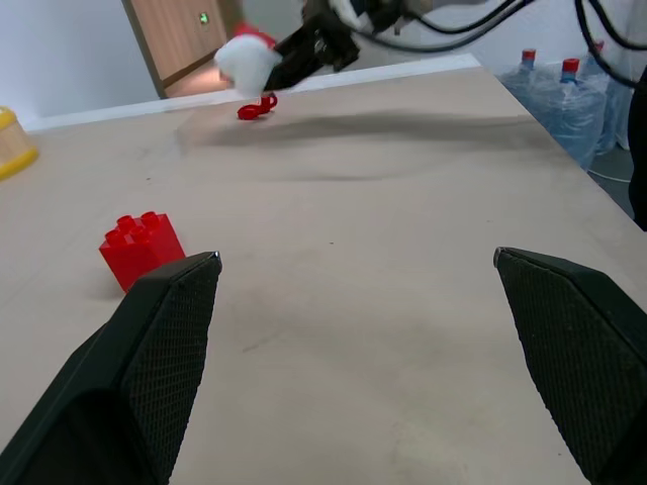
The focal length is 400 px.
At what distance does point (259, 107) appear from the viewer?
20.16 inches

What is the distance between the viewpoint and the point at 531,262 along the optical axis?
3.52 inches

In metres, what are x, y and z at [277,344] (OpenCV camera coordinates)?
(-0.023, 0.051, 0.197)

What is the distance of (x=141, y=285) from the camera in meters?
0.08

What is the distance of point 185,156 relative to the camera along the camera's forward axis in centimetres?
44.3

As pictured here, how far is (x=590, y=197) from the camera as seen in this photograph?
10.09 inches

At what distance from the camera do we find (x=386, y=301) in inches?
8.18

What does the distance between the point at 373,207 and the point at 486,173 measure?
0.09 metres

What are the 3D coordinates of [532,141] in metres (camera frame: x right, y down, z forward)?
(0.176, -0.083, 0.336)

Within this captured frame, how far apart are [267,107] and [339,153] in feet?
0.61

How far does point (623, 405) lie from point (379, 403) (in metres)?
0.11

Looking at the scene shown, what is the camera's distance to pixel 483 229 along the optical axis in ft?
0.80

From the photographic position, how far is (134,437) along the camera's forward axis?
0.06 m

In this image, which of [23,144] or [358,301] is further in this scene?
[23,144]

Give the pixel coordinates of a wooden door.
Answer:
(191, 35)

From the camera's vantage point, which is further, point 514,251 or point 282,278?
point 282,278

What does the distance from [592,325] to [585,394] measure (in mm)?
12

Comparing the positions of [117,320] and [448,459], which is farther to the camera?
[448,459]
